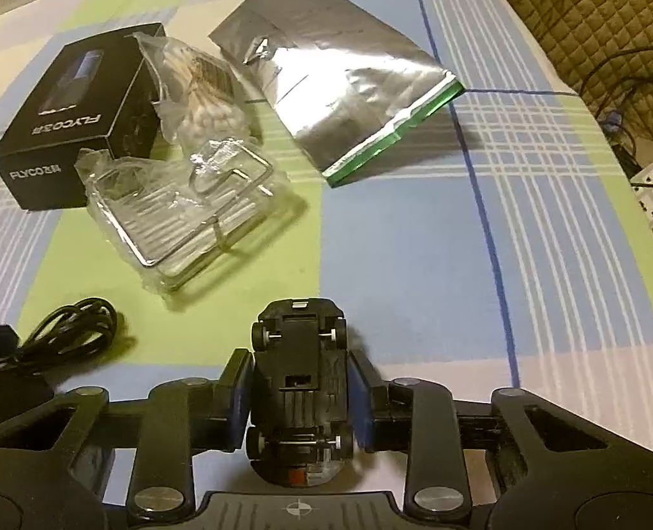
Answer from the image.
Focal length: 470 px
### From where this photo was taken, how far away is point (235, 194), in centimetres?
It's 21.1 cm away.

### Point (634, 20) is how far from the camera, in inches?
21.7 in from the camera.

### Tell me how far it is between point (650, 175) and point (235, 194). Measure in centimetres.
About 58.7 cm, straight-line.

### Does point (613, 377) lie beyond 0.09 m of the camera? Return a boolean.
True

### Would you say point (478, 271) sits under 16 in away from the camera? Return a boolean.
True

